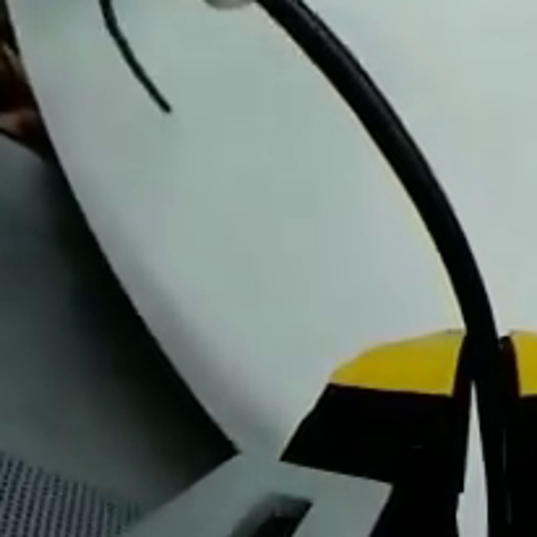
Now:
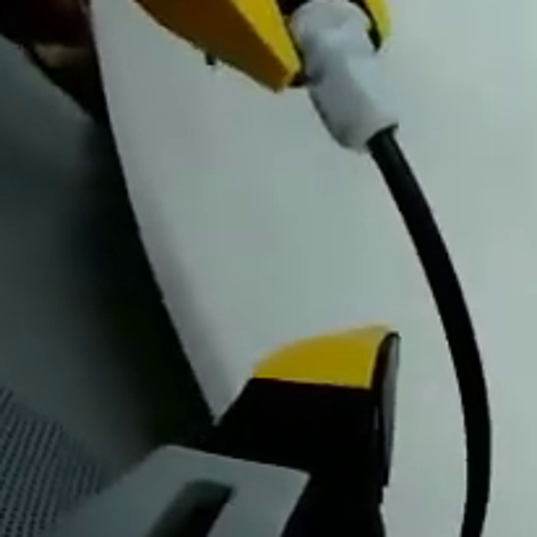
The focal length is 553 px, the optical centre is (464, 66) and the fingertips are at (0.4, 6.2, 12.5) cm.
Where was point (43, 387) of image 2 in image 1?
[50, 446]
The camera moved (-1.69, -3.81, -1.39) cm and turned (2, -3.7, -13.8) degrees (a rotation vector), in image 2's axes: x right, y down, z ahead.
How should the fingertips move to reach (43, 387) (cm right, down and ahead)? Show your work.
Same point in image 1: (50, 446)
Lens distortion: too large to triangulate
Depth ≈ 16.9 cm
Right of the camera ≈ -19.9 cm
Down from the camera ≈ 15.1 cm
Offset = (right, down, depth) - fingertips = (-19.9, 15.1, 16.9) - (0.4, 6.2, 12.5) = (-20.3, 8.9, 4.4) cm
Between the fingers? no
